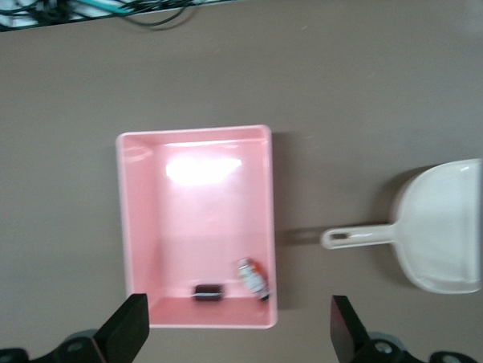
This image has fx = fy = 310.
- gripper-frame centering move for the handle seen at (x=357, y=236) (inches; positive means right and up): (+7.0, -1.6)
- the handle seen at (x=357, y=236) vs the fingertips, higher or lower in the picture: higher
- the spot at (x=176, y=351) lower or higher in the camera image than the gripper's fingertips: lower
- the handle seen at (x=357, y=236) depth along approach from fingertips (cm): 37.0
